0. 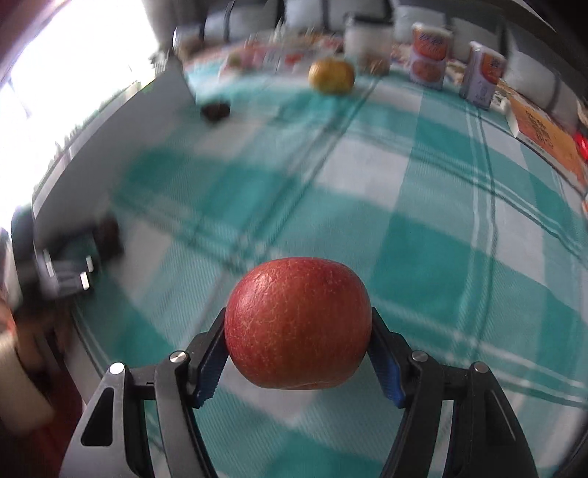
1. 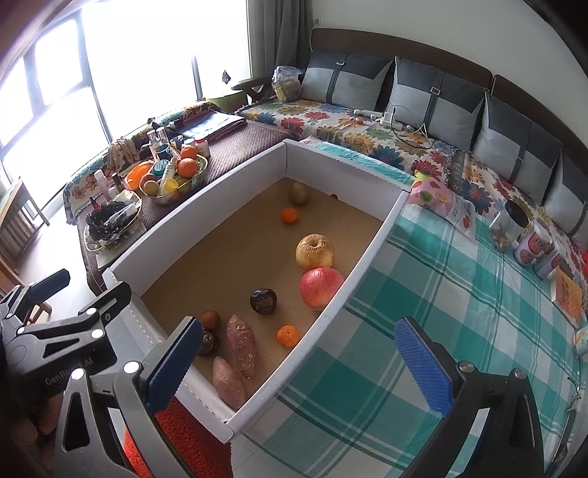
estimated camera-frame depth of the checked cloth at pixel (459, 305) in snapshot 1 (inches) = 13.5
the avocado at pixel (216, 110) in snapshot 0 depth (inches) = 9.8
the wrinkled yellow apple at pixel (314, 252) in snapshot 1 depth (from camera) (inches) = 13.9
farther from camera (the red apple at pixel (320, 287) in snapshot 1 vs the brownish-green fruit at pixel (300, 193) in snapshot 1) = brownish-green fruit
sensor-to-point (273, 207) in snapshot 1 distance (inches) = 19.0
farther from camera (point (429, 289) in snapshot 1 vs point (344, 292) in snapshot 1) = point (429, 289) in snapshot 1
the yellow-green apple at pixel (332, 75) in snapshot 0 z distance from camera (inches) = 8.8
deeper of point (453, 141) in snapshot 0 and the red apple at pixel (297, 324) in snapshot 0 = point (453, 141) in snapshot 0
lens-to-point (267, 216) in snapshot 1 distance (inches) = 18.4
